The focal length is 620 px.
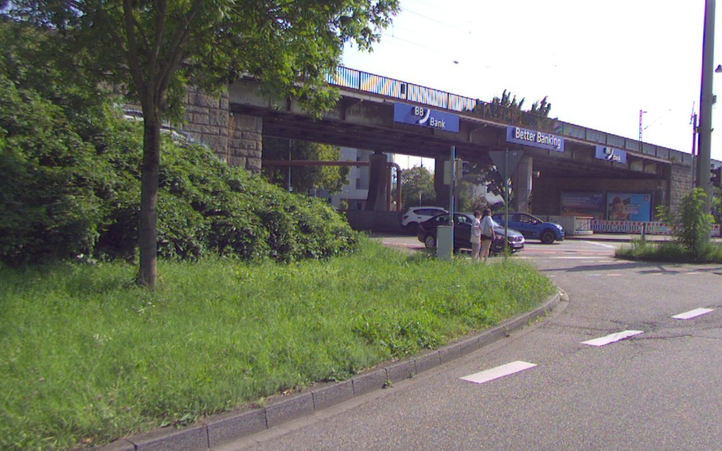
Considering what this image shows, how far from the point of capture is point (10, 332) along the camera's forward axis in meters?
5.58

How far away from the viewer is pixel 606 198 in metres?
54.1

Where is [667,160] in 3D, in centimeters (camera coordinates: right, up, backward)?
(2677, 543, -5373)

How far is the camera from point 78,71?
379 inches

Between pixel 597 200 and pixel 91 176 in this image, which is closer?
pixel 91 176

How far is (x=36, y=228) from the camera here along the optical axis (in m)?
9.18

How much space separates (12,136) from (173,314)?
6310 millimetres

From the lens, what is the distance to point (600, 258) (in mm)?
20967

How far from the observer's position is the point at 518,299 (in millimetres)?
9650

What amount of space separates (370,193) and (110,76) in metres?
31.2

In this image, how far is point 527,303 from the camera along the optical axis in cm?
947

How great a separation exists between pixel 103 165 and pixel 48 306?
215 inches

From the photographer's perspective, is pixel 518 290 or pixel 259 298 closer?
pixel 259 298

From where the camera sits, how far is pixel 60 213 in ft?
30.5

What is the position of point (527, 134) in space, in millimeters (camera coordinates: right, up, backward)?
(10063, 5252, -37112)

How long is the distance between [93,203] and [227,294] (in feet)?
12.5

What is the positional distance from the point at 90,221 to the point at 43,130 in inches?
193

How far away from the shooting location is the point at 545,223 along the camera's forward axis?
29932 millimetres

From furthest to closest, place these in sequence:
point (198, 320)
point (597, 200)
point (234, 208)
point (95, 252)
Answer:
point (597, 200) → point (234, 208) → point (95, 252) → point (198, 320)

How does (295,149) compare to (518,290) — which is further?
(295,149)

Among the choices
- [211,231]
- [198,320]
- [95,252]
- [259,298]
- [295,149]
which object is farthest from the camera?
[295,149]

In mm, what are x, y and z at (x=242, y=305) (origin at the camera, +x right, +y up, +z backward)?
(-1550, -1005, -8056)

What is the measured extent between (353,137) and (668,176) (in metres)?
32.0
